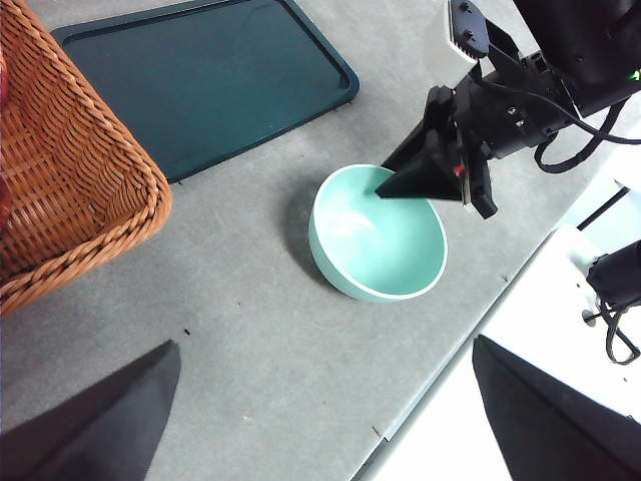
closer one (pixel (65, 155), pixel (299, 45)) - Pixel (65, 155).
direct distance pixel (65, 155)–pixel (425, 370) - 32.2 cm.
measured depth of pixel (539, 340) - 45.3 cm.
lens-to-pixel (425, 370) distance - 38.7 cm.
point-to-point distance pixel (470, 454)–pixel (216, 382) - 21.2 cm.
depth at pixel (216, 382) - 31.5 cm.
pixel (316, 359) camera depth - 35.2 cm.
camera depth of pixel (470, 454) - 36.9 cm.
